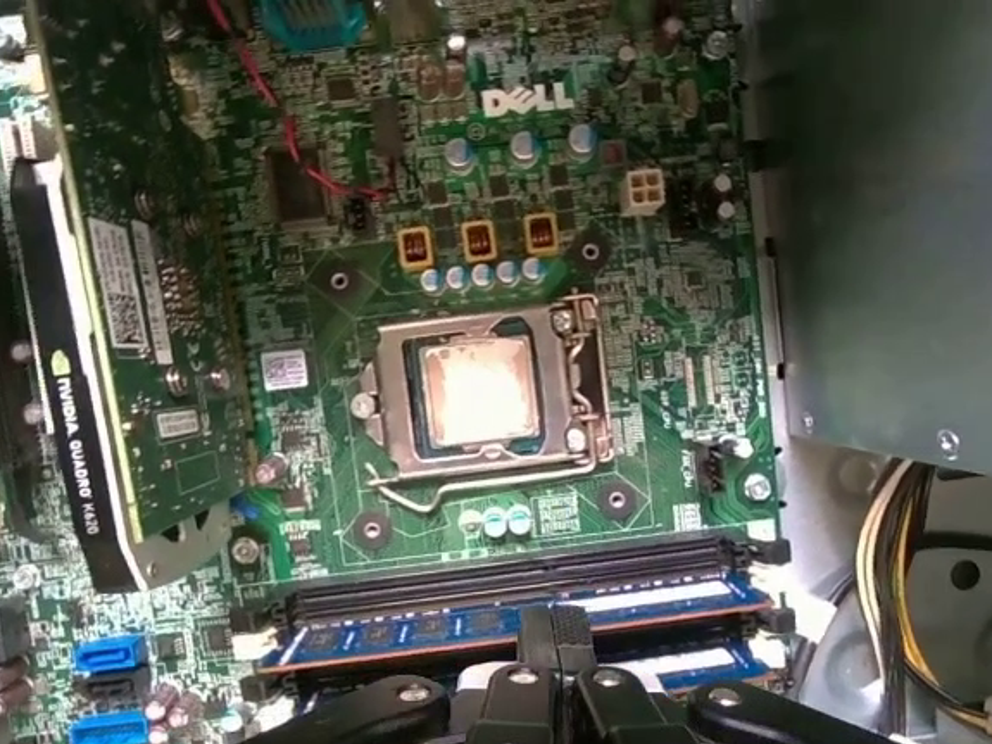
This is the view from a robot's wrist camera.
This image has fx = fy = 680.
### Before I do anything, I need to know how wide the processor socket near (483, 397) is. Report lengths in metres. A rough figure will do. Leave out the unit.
0.05

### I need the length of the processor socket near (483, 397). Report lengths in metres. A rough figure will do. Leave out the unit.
0.07

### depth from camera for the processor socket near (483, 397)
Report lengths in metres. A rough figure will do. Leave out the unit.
0.20

